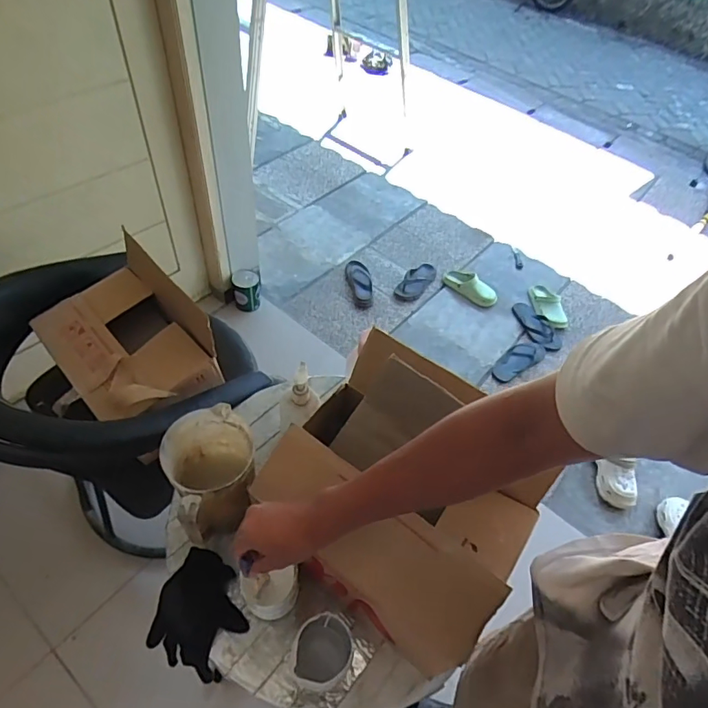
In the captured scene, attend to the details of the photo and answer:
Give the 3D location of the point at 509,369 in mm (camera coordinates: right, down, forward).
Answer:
(626, 64, 1966)

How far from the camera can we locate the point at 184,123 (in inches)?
61.74

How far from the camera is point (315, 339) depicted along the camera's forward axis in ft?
6.534

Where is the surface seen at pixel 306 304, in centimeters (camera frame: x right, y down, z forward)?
(-20.6, -21.4, 211.2)

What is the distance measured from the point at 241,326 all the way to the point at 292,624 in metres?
1.405

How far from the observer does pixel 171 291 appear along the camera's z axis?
1049mm

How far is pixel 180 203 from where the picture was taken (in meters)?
1.690

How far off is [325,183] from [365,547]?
2475mm

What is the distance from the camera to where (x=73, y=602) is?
4.521 ft

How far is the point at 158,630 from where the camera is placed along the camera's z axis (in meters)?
0.783

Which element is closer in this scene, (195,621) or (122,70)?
(195,621)

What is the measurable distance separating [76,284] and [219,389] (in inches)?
18.28

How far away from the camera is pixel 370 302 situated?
211.7 cm

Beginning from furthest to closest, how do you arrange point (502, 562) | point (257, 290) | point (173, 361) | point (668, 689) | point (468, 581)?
1. point (257, 290)
2. point (173, 361)
3. point (502, 562)
4. point (468, 581)
5. point (668, 689)

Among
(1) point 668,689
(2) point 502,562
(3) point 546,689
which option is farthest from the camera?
(2) point 502,562

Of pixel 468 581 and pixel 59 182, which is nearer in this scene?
pixel 468 581

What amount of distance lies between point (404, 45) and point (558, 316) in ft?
4.975

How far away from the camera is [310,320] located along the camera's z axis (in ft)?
6.734

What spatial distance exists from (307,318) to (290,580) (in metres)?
1.451

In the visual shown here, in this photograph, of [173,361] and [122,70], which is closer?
[173,361]

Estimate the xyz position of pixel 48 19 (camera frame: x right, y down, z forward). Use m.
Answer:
(-0.668, -0.733, 1.069)

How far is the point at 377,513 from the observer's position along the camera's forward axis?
0.539m

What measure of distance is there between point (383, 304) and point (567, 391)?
1791 millimetres
